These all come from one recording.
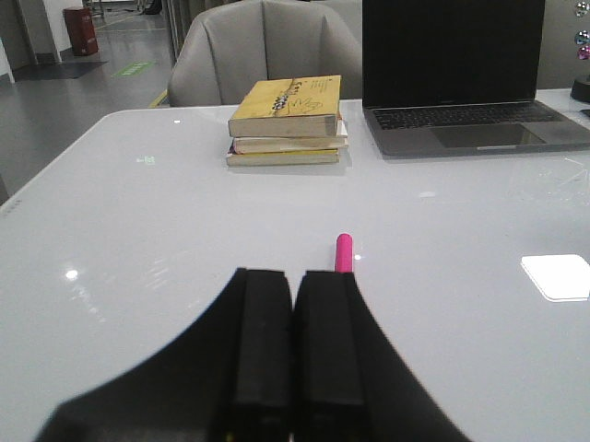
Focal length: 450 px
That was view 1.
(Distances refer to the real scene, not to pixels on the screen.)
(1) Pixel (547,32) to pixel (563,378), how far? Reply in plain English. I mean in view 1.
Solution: Close to 0.992 metres.
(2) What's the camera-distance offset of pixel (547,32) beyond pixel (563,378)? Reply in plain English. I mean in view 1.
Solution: About 0.755 metres.
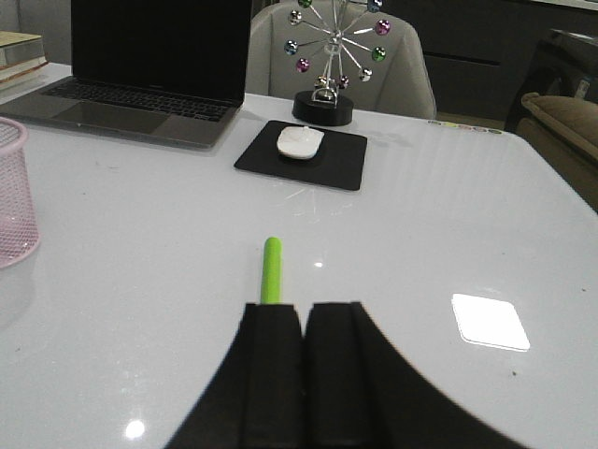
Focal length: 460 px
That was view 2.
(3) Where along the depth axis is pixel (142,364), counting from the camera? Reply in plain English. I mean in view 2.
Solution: I'd say 0.306 metres.
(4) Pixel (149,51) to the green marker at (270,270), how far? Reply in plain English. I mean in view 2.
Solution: roughly 0.551 metres
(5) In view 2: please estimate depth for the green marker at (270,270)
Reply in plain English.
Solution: About 0.390 metres.
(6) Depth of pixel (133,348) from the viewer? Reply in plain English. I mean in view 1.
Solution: Approximately 0.333 metres.
